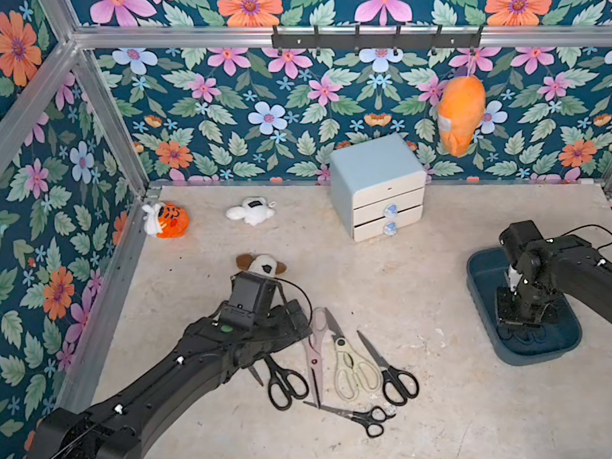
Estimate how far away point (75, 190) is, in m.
1.018
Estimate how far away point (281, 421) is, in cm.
86.9
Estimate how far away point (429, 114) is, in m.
1.117
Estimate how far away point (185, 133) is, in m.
1.151
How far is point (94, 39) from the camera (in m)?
0.948
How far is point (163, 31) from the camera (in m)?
0.957
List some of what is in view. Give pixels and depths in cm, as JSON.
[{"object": "cream kitchen scissors", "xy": [353, 370], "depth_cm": 91.6}, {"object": "small thin black scissors", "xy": [373, 419], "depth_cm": 86.1}, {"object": "black handled scissors", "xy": [399, 386], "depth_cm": 90.2}, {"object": "orange plush toy hanging", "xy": [463, 107], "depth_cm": 98.3}, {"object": "all black scissors", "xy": [284, 384], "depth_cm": 90.2}, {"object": "orange white plush toy", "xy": [165, 220], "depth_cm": 108.4}]
